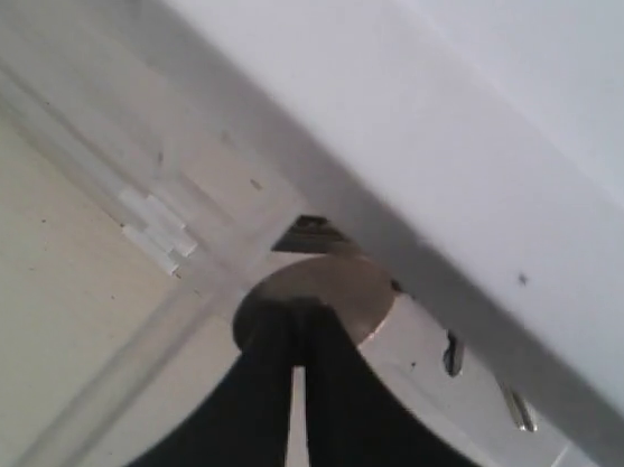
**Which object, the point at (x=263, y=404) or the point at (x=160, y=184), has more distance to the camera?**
The point at (x=160, y=184).

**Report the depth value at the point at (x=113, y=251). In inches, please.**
10.6 inches.

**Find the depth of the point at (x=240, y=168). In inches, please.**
11.5 inches.

